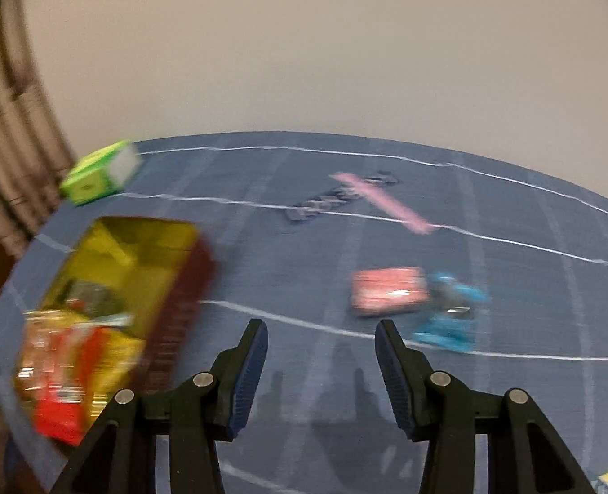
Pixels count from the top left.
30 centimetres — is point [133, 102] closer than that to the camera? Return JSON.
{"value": false}

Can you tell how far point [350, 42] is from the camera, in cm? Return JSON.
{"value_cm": 29.4}

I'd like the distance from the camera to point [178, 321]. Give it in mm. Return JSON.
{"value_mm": 204}

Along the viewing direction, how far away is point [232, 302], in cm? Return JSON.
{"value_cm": 23.3}

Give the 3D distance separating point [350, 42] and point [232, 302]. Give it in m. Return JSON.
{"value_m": 0.350}

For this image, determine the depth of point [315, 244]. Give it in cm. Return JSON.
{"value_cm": 26.5}

